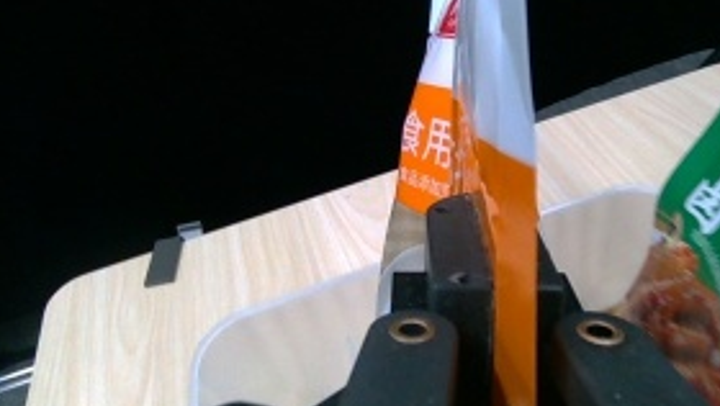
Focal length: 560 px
- depth reading for point (122, 391): 360 millimetres
- est. distance point (122, 391) to point (466, 263): 339 millimetres
- estimated depth of point (322, 294): 265 millimetres
- point (482, 281) z-depth: 77 millimetres
- farther one between point (484, 335) and point (564, 229): point (564, 229)
- camera range to point (466, 263): 82 millimetres
- point (397, 373) depth from viewpoint: 62 millimetres
